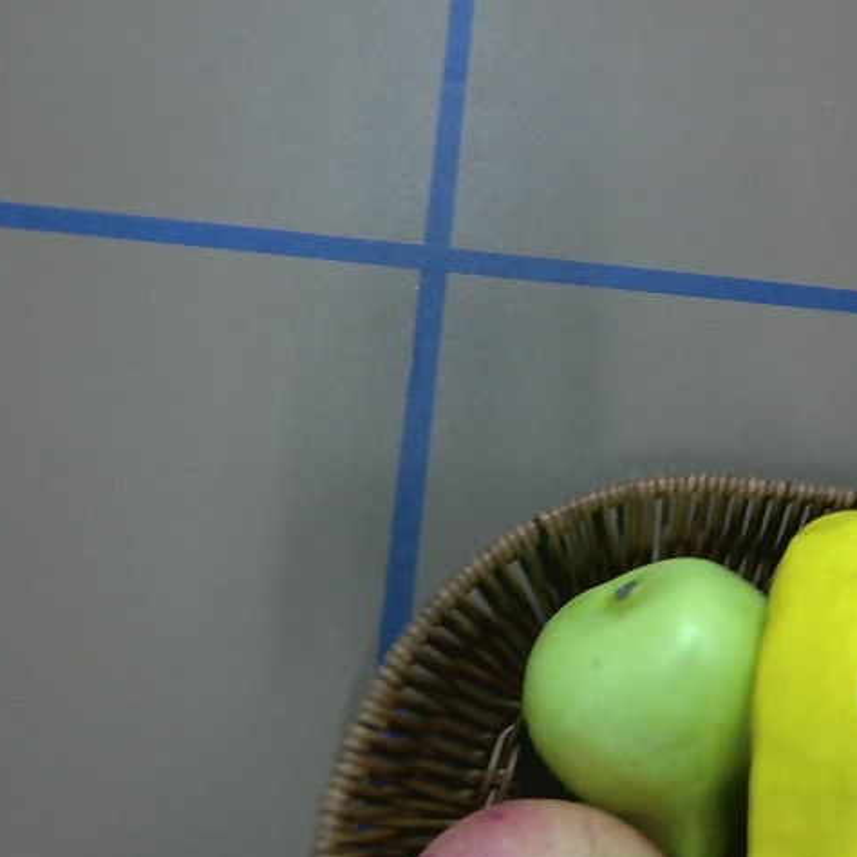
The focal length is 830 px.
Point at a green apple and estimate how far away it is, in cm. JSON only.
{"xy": [637, 678], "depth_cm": 21.2}
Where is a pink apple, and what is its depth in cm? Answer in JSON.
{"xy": [521, 832], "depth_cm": 20.6}
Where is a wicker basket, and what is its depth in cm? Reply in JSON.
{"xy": [436, 749], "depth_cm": 24.9}
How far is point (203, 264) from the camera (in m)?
0.307
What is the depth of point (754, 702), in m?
0.194
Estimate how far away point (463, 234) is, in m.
0.324
